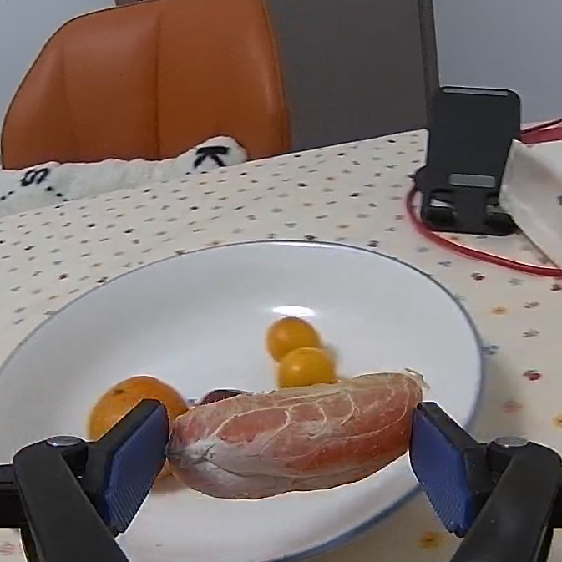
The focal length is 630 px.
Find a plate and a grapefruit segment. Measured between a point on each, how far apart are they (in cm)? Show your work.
Plate: pixel (73, 347), depth ≈ 28.9 cm
Grapefruit segment: pixel (296, 445), depth ≈ 12.1 cm
Difference across the image ≈ 10.7 cm
Depth difference = 28.9 − 12.1 = 16.8 cm
Distance = √(difference across the image² + depth difference²) = √(10.7² + 16.8²) = 19.9 cm
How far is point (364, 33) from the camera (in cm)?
170.3
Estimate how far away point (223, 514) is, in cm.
21.5
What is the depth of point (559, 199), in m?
0.312
